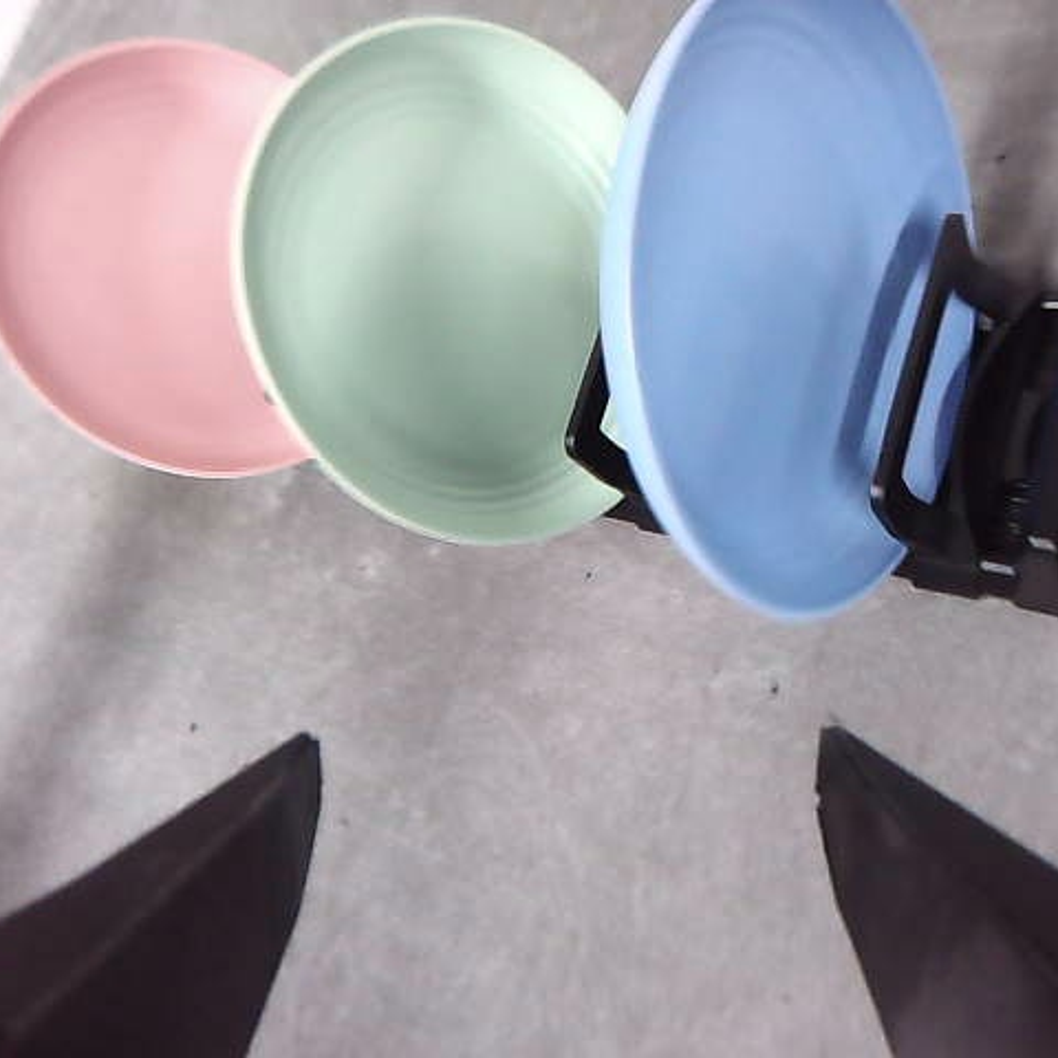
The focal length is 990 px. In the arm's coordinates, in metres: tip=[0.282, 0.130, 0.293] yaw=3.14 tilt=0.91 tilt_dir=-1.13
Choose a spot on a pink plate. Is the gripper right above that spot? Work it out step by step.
Pink plate: at (109, 170)
Spot straight below the gripper: (946, 904)
Offset right in the picture ≈ -0.302 m
Offset up in the picture ≈ 0.318 m
Picture right, in the arm's axes = (cos(yaw), sin(yaw)) = (cos(3.14), sin(3.14)) = (-1.000, 0.002)
Picture up, in the arm's axes = (-sin(yaw), cos(yaw)) = (-0.002, -1.000)
Move = offset right × picture right + offset up × picture up = -0.302 × (-1.000, 0.002) + 0.318 × (-0.002, -1.000) = (0.301, -0.319) m
Goal = tip + move = (0.282, 0.130) + (0.301, -0.319) = (0.583, -0.189) m
Distance to move = √(0.301² + (-0.319)²) = 0.439 m
Lined up (within 0.02 m)? 0.439 ≥ 0.02, so no
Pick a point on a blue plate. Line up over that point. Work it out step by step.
Blue plate: at (790, 170)
Spot straight below the gripper: (946, 904)
Offset right in the picture ≈ 0.003 m
Offset up in the picture ≈ 0.215 m
Picture right, in the arm's axes = (cos(yaw), sin(yaw)) = (cos(3.14), sin(3.14)) = (-1.000, 0.002)
Picture up, in the arm's axes = (-sin(yaw), cos(yaw)) = (-0.002, -1.000)
Move = offset right × picture right + offset up × picture up = 0.003 × (-1.000, 0.002) + 0.215 × (-0.002, -1.000) = (-0.003, -0.215) m
Goal = tip + move = (0.282, 0.130) + (-0.003, -0.215) = (0.279, -0.085) m
Distance to move = √((-0.003)² + (-0.215)²) = 0.215 m
Lined up before moving (within 0.02 m)? 0.215 ≥ 0.02, so no
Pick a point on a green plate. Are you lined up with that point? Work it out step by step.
Green plate: at (417, 263)
Spot straight below the gripper: (946, 904)
Offset right in the picture ≈ -0.143 m
Offset up in the picture ≈ 0.230 m
Picture right, in the arm's axes = (cos(yaw), sin(yaw)) = (cos(3.14), sin(3.14)) = (-1.000, 0.002)
Picture up, in the arm's axes = (-sin(yaw), cos(yaw)) = (-0.002, -1.000)
Move = offset right × picture right + offset up × picture up = -0.143 × (-1.000, 0.002) + 0.230 × (-0.002, -1.000) = (0.143, -0.230) m
Goal = tip + move = (0.282, 0.130) + (0.143, -0.230) = (0.425, -0.100) m
Distance to move = √(0.143² + (-0.230)²) = 0.271 m
Lined up (within 0.02 m)? 0.271 ≥ 0.02, so no
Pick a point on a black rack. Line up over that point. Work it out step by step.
Black rack: at (990, 538)
Spot straight below the gripper: (946, 904)
Offset right in the picture ≈ 0.036 m
Offset up in the picture ≈ 0.117 m
Picture right, in the arm's axes = (cos(yaw), sin(yaw)) = (cos(3.14), sin(3.14)) = (-1.000, 0.002)
Picture up, in the arm's axes = (-sin(yaw), cos(yaw)) = (-0.002, -1.000)
Move = offset right × picture right + offset up × picture up = 0.036 × (-1.000, 0.002) + 0.117 × (-0.002, -1.000) = (-0.036, -0.117) m
Goal = tip + move = (0.282, 0.130) + (-0.036, -0.117) = (0.246, 0.013) m
Distance to move = √((-0.036)² + (-0.117)²) = 0.122 m
Lined up before moving (within 0.02 m)? 0.122 ≥ 0.02, so no
